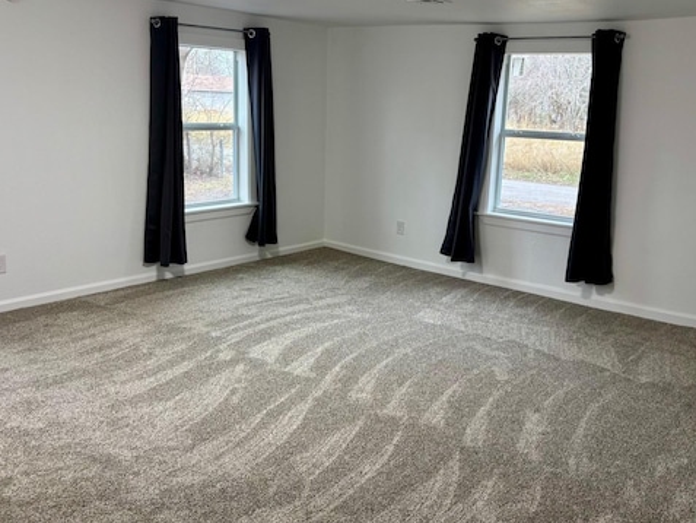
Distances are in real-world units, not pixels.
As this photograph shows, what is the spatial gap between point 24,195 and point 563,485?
3.75 m

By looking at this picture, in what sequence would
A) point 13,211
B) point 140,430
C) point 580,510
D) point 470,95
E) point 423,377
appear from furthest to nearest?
1. point 470,95
2. point 13,211
3. point 423,377
4. point 140,430
5. point 580,510

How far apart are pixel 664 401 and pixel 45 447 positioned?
9.86 feet

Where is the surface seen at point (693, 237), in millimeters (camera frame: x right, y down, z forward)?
(2370, -165, 4799)

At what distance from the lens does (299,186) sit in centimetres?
666

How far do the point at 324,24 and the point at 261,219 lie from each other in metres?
1.82

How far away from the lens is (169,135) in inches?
207

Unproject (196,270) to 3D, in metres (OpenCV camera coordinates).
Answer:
(-1.25, 0.08, 5.87)

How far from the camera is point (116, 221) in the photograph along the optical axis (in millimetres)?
5243

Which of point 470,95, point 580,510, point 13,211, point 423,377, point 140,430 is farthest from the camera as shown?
point 470,95

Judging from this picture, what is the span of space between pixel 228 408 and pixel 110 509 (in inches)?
35.2

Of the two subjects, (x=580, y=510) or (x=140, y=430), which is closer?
(x=580, y=510)

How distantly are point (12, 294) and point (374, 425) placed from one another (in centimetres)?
280

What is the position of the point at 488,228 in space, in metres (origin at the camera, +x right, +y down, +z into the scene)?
(1.16, -0.27, 5.81)

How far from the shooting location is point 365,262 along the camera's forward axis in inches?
254

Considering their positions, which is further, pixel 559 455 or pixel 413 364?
pixel 413 364

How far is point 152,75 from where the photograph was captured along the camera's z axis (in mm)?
5166

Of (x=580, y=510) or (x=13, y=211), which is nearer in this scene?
(x=580, y=510)

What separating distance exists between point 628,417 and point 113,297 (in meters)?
3.50

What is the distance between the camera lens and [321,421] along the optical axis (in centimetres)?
335

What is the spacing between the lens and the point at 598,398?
370 cm

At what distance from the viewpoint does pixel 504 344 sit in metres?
4.46

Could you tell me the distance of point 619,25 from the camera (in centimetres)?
485
